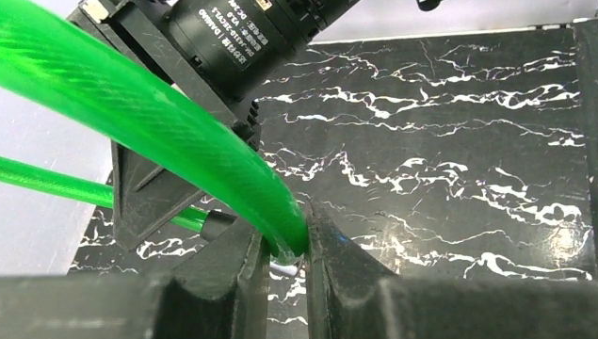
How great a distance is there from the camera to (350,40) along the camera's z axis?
0.665 metres

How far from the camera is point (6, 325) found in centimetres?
3.2

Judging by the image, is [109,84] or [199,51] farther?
[199,51]

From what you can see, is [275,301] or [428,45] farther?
[428,45]

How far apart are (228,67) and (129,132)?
0.121 m

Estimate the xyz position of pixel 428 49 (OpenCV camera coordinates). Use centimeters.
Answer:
(19.6, -18.1, 61.0)

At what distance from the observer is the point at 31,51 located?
55 millimetres

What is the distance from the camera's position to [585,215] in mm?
448

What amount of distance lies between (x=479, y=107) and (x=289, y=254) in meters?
0.506

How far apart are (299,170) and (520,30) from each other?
1.241 ft

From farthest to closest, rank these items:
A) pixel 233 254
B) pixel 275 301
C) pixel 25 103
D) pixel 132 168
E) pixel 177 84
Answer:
1. pixel 25 103
2. pixel 275 301
3. pixel 132 168
4. pixel 177 84
5. pixel 233 254

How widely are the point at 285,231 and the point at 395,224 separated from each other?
0.428 m

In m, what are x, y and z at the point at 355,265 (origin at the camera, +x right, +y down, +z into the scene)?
(0.011, 0.019, 0.084)

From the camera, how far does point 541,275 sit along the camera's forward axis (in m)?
0.437

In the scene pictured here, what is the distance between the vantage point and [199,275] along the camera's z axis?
0.253 feet

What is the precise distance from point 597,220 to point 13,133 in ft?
2.428

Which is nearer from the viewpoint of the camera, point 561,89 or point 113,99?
point 113,99

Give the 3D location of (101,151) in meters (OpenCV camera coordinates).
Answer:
(-0.342, -0.032, 0.695)

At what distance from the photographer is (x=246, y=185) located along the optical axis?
86mm

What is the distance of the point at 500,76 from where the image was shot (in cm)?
55.2

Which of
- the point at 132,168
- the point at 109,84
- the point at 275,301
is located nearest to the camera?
the point at 109,84

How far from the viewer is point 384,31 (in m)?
0.649

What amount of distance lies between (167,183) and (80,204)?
545 mm
